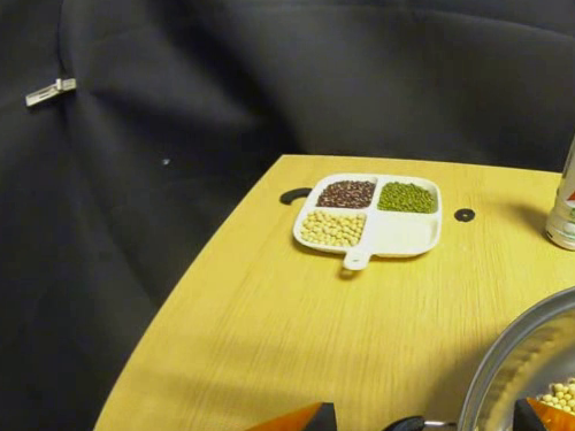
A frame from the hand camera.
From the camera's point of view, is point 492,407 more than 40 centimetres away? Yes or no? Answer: No
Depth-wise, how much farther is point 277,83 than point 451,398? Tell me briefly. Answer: Point 277,83 is more remote from the camera than point 451,398 by 35.8 centimetres.
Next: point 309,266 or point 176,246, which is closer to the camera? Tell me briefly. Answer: Depth-wise, of point 309,266 and point 176,246, the nearer is point 309,266.
